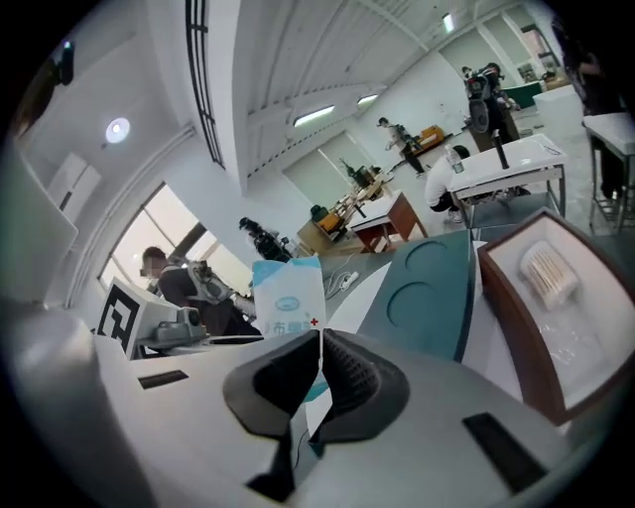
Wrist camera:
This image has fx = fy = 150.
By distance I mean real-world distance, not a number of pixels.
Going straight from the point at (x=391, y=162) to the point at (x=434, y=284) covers twenty-three feet.
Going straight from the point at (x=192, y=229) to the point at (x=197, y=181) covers four feet.
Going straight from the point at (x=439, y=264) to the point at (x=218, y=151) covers fourteen feet.
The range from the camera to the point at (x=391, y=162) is seventeen feet.
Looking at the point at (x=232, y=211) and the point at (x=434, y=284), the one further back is the point at (x=232, y=211).
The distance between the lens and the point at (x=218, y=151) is nine feet.
